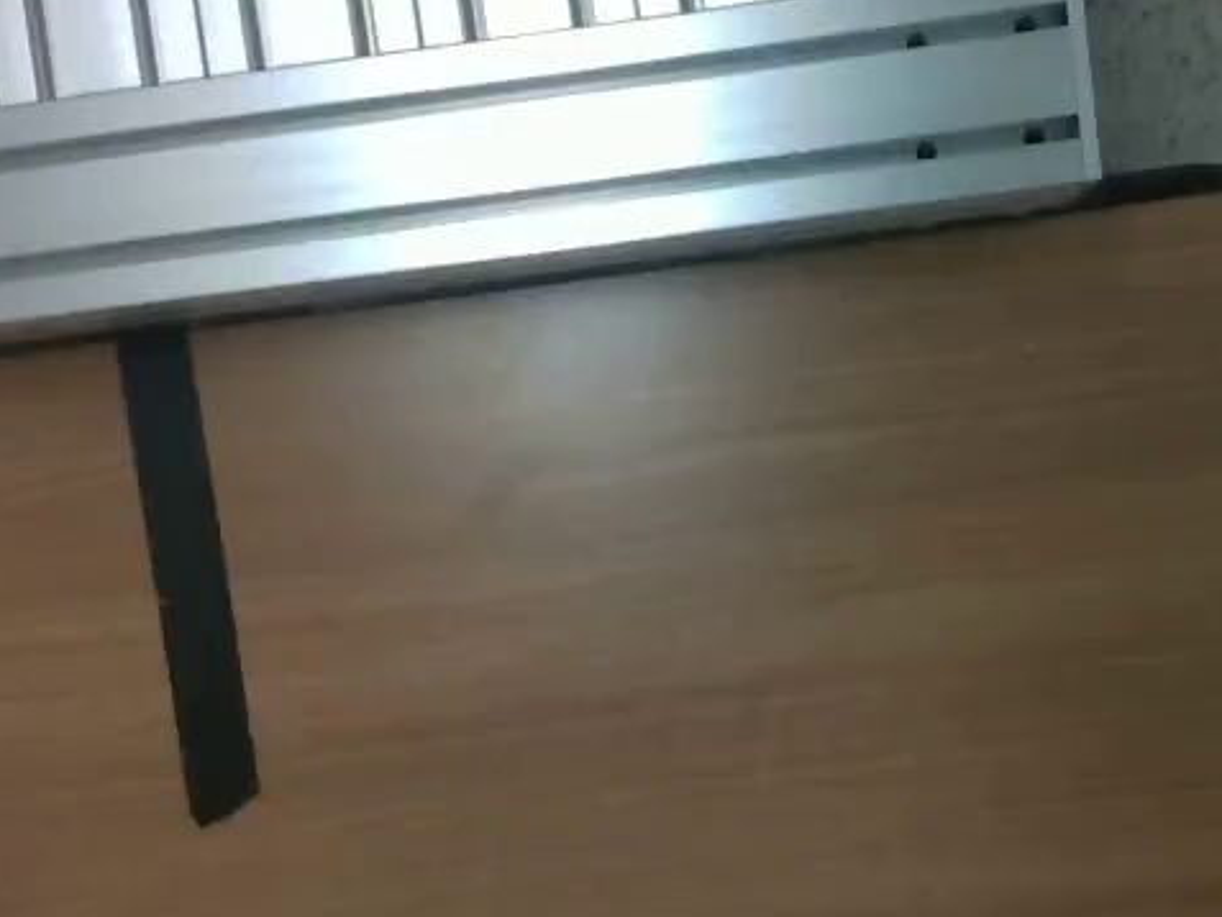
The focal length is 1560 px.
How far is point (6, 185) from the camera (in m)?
0.467
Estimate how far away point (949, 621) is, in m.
0.495
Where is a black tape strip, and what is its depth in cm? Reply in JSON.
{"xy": [185, 567], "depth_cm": 50.6}
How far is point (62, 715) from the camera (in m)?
0.509
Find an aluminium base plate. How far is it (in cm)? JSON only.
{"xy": [521, 134], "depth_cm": 46.0}
